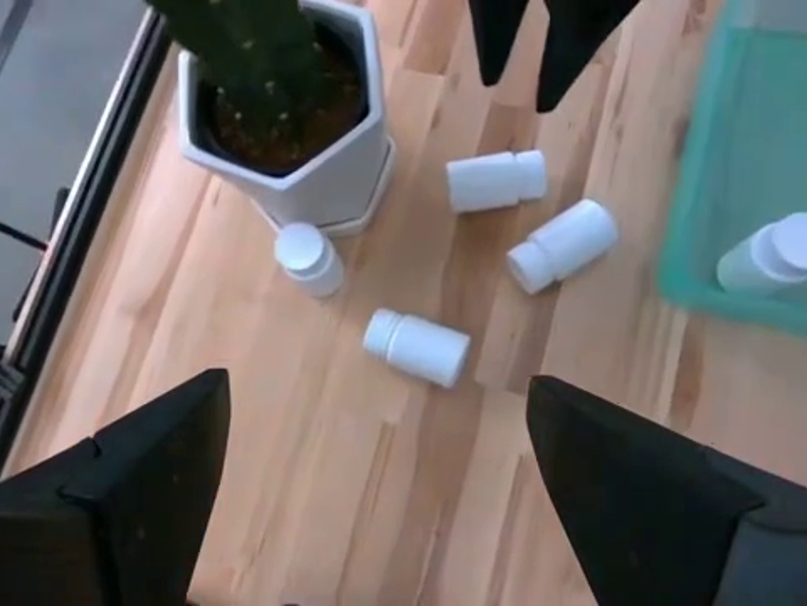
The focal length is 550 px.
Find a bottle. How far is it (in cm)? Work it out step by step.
Location: (419, 345)
Endpoints: (368, 328), (463, 363)
Size in pixels = √((463 − 368)² + (363 − 328)²) = 101 px
Actual size ≈ 7.1 cm
Depth = focal length × actual size / size in pixels = 550 × 7.1 / 101 = 38.7 cm
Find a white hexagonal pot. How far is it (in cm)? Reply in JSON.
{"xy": [328, 194], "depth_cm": 37.1}
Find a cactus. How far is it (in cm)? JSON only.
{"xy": [251, 36], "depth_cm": 26.7}
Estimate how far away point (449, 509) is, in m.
0.390
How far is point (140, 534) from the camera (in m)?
0.068
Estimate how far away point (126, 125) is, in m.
0.515
